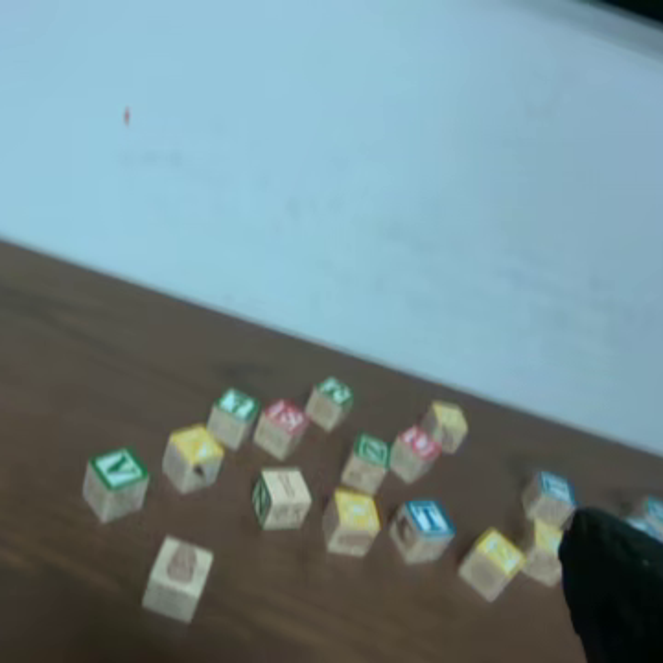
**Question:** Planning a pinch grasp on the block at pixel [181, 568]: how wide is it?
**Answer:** 3.1 centimeters

